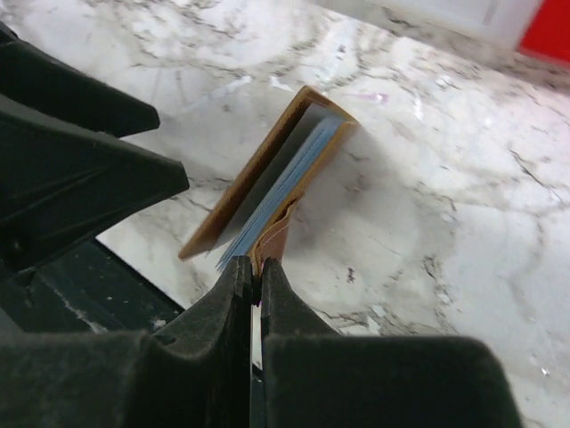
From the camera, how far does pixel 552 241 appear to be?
0.647ft

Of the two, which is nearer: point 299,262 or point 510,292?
point 510,292

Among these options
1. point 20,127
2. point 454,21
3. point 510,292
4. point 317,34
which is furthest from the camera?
point 317,34

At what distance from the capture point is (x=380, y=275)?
231 millimetres

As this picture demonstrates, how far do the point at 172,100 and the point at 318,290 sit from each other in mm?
171

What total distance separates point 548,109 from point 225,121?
0.609 ft

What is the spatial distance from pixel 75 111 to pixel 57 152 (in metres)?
0.09

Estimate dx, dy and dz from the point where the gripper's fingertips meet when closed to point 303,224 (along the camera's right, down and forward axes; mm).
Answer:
(21, -13, 99)

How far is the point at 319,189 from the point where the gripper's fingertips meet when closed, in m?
0.10

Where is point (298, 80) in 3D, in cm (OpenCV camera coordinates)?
(0.8, -8.3, 24.3)

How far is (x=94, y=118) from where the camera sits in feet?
0.71

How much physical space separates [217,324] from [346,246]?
16.4 centimetres

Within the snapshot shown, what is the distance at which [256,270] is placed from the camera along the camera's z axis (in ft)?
0.42

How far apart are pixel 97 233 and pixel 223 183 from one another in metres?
0.12

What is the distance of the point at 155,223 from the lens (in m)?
0.29

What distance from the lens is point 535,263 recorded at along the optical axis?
0.657 ft

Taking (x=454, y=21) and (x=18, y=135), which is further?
(x=454, y=21)

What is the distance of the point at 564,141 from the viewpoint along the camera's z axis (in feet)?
0.63

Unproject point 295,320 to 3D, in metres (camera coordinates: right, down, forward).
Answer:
(0.002, 0.023, 0.085)

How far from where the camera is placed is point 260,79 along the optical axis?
25.3cm

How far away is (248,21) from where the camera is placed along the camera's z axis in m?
0.25

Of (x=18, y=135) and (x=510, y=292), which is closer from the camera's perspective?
(x=18, y=135)

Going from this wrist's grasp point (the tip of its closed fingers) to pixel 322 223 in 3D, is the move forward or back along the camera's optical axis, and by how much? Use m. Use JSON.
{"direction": "forward", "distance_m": 0.094}

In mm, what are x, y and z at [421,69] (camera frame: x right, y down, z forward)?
(75, -80, 215)

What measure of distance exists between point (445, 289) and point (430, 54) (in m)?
0.13

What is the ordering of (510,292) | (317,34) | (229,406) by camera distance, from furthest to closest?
(317,34)
(510,292)
(229,406)

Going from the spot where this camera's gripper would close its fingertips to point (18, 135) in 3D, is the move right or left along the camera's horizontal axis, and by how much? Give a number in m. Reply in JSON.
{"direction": "left", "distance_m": 0.082}
